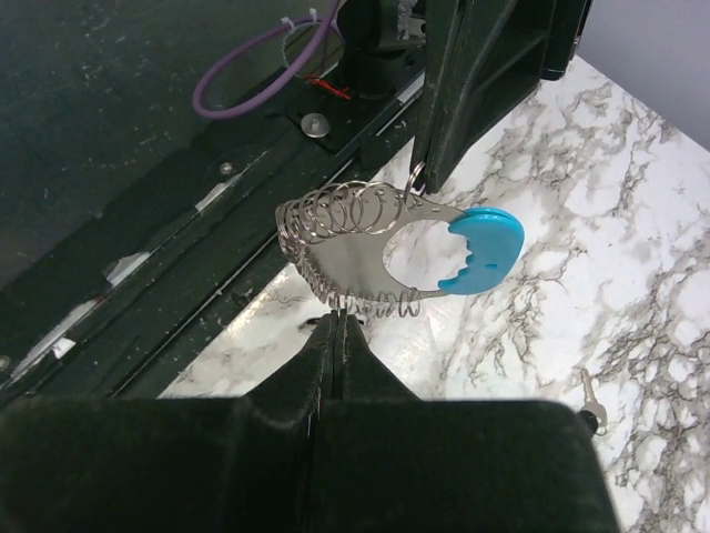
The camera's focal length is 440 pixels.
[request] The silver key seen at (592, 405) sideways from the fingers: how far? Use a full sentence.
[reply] Compared with the fingertips, the silver key seen at (592, 405) sits off to the side by 225 millimeters right.
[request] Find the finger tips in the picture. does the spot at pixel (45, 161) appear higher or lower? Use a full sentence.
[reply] In the picture, the spot at pixel (45, 161) appears higher than the finger tips.
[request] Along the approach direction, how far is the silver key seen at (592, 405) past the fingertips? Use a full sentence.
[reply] Measured along the approach axis, the fingertips are short of the silver key seen at (592, 405) by 78 millimeters.
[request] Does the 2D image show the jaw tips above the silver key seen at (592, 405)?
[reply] Yes.
